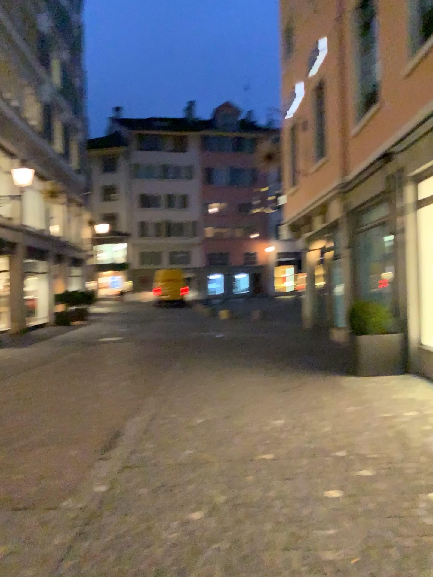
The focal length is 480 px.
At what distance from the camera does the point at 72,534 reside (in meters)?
2.68

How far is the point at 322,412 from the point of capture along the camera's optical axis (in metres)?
4.79

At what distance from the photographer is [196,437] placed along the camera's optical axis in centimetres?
423

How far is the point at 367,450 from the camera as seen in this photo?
374 cm

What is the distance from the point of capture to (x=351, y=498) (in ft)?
9.57

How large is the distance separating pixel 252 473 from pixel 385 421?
5.72ft

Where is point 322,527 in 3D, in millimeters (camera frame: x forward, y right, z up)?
(2586, 578, -1327)

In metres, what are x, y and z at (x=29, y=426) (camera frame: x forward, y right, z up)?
(4.65, -1.81, -1.40)

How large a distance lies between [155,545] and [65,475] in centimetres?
125

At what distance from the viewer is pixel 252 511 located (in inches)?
111

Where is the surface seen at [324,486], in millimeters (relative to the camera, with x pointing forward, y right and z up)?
(3084, 704, -1321)

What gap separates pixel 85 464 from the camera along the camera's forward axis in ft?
12.2

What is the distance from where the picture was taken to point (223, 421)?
15.2 ft

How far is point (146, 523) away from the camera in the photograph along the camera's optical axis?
277 cm
